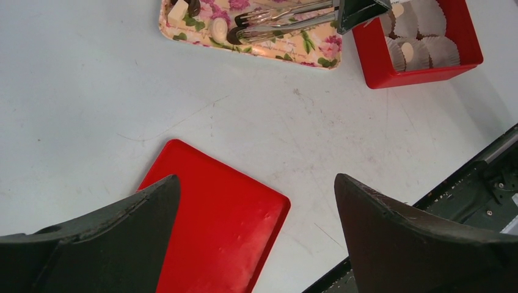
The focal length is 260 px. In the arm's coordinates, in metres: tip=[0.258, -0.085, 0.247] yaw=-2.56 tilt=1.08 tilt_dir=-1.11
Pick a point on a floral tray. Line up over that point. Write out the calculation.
Floral tray: pixel (310, 48)
Going straight down, the gripper lands at: (224, 188)
Gap right in the image ≈ 0.142 m
Gap up in the image ≈ 0.238 m
Image right, in the arm's axes = (cos(yaw), sin(yaw)) = (cos(-2.56), sin(-2.56)) = (-0.836, -0.549)
Image up, in the arm's axes = (-sin(yaw), cos(yaw)) = (0.549, -0.836)
Move = gap right * image right + gap up * image up = 0.142 * (-0.836, -0.549) + 0.238 * (0.549, -0.836) = (0.012, -0.277) m
New position = tip + move = (0.258, -0.085) + (0.012, -0.277) = (0.270, -0.362) m
Length of the move = sqrt(0.012^2 + (-0.277)^2) = 0.277 m
Lined up already (within 0.02 m)? 0.277 >= 0.02, so no
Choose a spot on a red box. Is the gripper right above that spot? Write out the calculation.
Red box: pixel (382, 76)
Going straight down, the gripper lands at: (224, 188)
Gap right in the image ≈ 0.254 m
Gap up in the image ≈ 0.182 m
Image right, in the arm's axes = (cos(yaw), sin(yaw)) = (cos(-2.56), sin(-2.56)) = (-0.836, -0.549)
Image up, in the arm's axes = (-sin(yaw), cos(yaw)) = (0.549, -0.836)
Move = gap right * image right + gap up * image up = 0.254 * (-0.836, -0.549) + 0.182 * (0.549, -0.836) = (-0.112, -0.292) m
New position = tip + move = (0.258, -0.085) + (-0.112, -0.292) = (0.146, -0.377) m
Length of the move = sqrt((-0.112)^2 + (-0.292)^2) = 0.313 m
Lined up (within 0.02 m)? 0.313 >= 0.02, so no
